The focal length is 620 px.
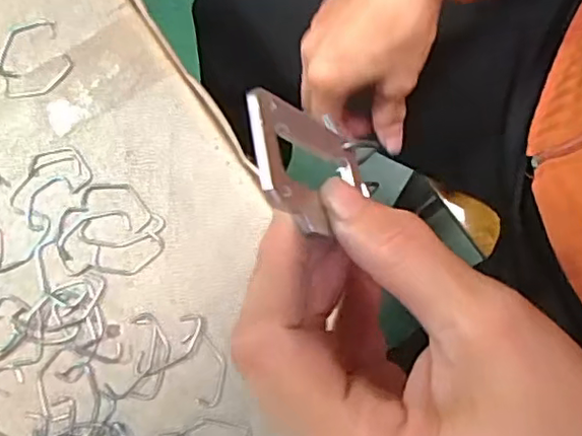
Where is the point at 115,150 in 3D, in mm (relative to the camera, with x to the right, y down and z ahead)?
(-98, -40, 375)

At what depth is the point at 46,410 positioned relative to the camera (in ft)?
1.191

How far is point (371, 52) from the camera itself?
1.038 ft

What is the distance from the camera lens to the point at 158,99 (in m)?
0.375

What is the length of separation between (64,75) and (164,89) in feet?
0.189

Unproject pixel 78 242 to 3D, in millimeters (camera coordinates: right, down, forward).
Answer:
(-114, 12, 372)

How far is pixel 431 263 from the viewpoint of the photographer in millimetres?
154

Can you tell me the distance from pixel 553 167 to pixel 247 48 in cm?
33.6

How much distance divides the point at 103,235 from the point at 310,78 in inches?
5.70

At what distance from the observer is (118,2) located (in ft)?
1.270

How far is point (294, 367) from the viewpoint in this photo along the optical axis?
0.466 ft

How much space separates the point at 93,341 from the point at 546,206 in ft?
0.852

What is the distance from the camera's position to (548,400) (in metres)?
0.144

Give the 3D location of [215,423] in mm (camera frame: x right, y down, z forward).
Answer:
(-36, 106, 350)

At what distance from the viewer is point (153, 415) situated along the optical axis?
35.5cm

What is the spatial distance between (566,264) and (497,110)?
12.4cm

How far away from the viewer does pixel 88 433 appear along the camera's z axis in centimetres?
36.0

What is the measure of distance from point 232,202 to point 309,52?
0.095 metres
